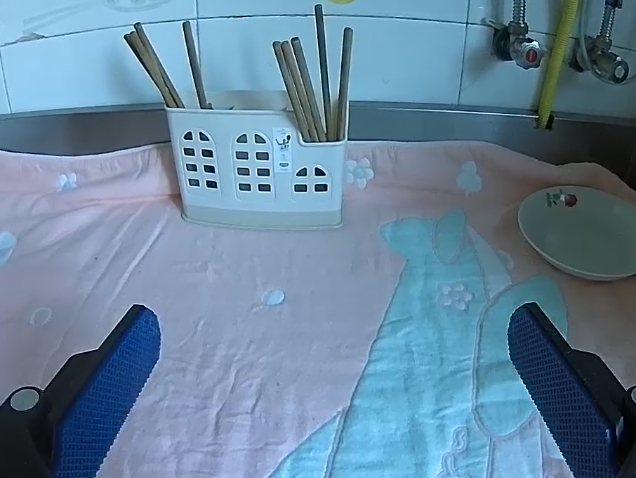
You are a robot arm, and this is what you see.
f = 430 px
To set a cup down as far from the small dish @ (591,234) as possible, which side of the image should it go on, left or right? Left.
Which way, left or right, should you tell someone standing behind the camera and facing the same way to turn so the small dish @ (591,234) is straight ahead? Right.
